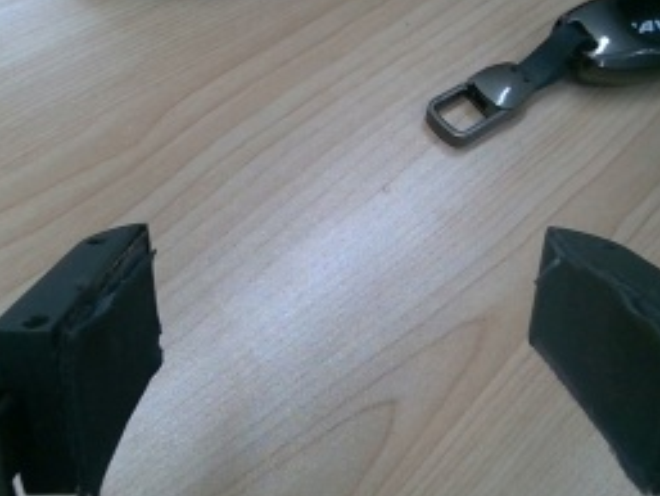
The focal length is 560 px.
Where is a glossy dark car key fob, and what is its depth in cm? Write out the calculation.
Position in the image: (645, 32)
Endpoints: (572, 12), (597, 82)
Apparent size = √((597 - 572)² + (82 - 12)²) = 74 px
Physical size ≈ 3.0 cm
Depth = focal length × physical size / apparent size = 560 × 3.0 / 74 = 22.7 cm
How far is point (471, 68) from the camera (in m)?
0.221
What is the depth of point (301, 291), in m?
0.173
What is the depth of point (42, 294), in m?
0.081
